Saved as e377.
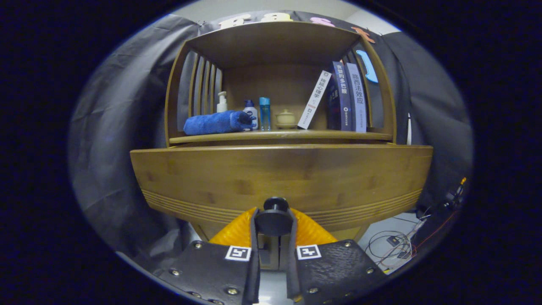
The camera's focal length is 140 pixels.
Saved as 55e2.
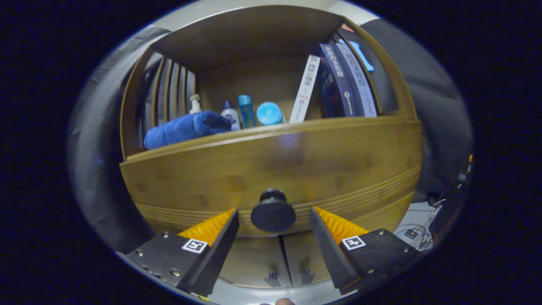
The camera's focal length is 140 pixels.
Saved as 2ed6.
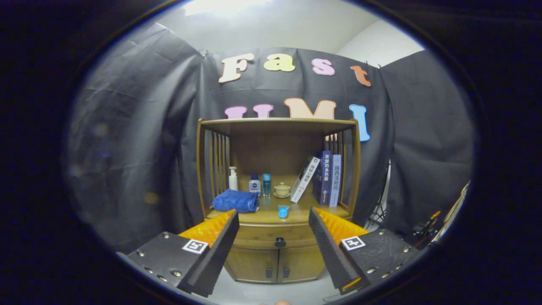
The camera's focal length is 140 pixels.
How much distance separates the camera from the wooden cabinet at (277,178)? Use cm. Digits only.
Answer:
98.5
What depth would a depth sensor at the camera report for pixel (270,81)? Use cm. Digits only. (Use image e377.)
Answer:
62.2
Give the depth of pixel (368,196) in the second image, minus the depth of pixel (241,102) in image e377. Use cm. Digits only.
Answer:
-51.4
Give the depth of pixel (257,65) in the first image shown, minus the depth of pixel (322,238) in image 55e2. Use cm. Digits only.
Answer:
45.9
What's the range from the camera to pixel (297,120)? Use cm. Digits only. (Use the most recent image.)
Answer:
55.2
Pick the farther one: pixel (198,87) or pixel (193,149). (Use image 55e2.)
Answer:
pixel (198,87)
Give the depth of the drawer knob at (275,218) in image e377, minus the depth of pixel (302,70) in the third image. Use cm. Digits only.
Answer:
-110.4
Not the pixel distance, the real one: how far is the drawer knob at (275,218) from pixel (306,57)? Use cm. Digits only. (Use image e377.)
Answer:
69.3
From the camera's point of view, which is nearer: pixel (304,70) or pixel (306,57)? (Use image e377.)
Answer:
pixel (306,57)
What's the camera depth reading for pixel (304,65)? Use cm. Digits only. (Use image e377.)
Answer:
54.8
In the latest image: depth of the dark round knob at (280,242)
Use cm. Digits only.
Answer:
48.0
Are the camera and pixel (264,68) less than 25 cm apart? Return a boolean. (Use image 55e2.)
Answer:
False
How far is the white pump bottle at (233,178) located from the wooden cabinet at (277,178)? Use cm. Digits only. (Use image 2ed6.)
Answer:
31.9
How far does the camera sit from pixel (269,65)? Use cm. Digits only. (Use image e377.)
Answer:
55.3
